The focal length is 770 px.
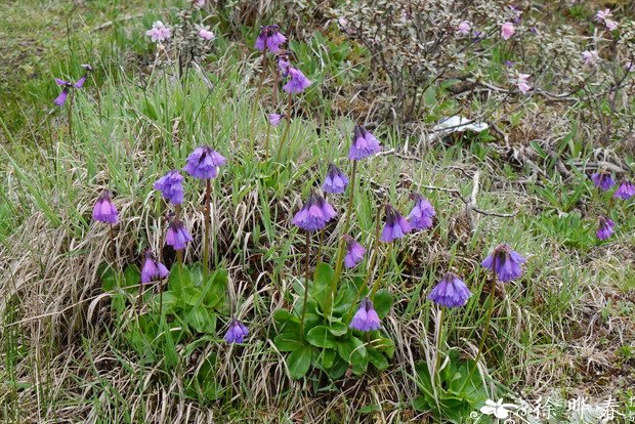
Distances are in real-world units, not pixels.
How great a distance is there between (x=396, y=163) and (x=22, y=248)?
5.63ft

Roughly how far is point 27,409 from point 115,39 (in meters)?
2.75

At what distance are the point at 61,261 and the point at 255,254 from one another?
0.77m

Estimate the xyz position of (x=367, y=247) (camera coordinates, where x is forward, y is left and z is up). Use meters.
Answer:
(3.10, -0.20, -0.14)

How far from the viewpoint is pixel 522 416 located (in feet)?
9.36

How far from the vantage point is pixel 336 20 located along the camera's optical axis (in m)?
4.28

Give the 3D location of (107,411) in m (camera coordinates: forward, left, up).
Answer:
(2.79, 0.76, -0.72)

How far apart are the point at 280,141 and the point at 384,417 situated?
127cm

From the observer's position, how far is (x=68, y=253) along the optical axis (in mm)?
3038

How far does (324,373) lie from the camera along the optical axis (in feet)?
9.63

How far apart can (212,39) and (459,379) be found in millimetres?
2532

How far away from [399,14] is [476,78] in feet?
1.82

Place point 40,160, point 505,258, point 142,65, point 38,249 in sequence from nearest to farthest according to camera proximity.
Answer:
point 505,258
point 38,249
point 40,160
point 142,65

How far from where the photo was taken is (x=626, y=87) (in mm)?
4637

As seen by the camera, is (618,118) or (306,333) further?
(618,118)

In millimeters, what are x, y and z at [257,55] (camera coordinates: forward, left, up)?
(4756, 371, 967)

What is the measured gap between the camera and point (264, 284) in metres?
3.10

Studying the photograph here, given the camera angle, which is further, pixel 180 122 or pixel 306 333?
pixel 180 122

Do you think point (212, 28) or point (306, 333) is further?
point (212, 28)

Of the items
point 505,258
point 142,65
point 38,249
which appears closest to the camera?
point 505,258

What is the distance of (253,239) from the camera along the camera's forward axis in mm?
3116

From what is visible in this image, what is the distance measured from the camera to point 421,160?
3.68m

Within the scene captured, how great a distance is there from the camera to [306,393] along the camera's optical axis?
287 centimetres
